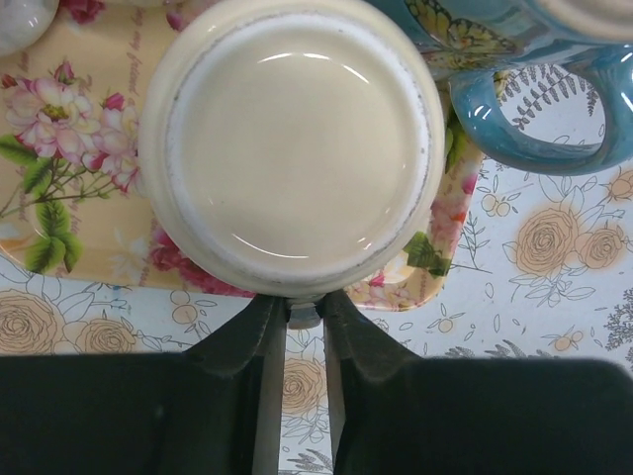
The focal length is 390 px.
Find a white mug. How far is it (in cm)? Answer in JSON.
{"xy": [291, 134], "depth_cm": 9.9}
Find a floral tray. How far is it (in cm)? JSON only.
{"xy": [77, 220], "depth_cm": 17.8}
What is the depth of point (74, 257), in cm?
17.7
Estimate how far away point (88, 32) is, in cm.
15.6
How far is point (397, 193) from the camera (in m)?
0.104
